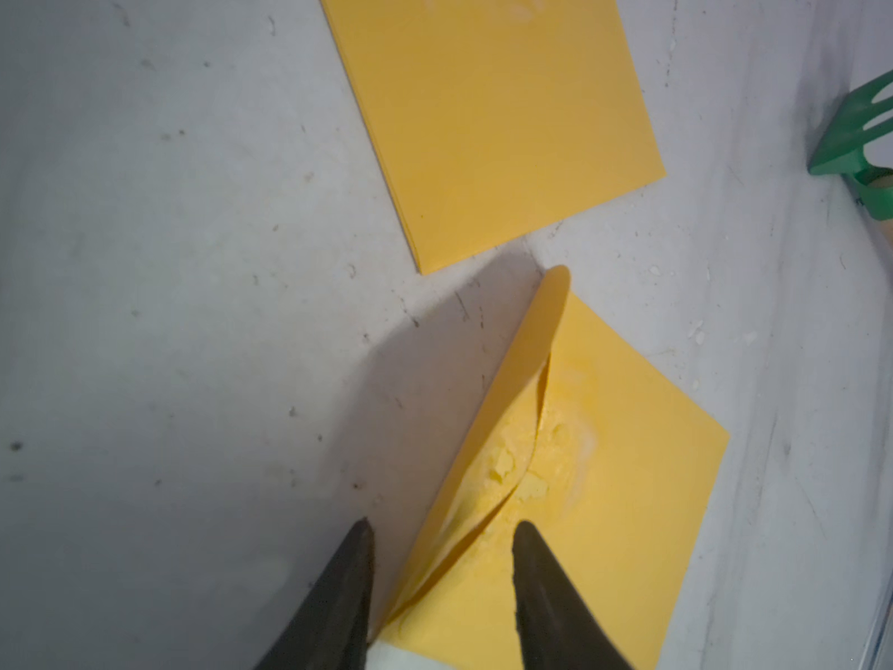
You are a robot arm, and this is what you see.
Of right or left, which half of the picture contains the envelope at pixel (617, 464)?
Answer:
right
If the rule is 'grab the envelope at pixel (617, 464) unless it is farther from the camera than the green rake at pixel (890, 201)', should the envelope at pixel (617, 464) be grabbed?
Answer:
yes
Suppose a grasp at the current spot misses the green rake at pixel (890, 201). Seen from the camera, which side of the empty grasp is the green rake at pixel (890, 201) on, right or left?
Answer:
right
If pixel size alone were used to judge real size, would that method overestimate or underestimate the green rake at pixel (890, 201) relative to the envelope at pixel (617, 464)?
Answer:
underestimate
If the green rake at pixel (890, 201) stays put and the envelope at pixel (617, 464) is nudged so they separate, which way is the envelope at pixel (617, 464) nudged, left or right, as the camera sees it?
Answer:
left
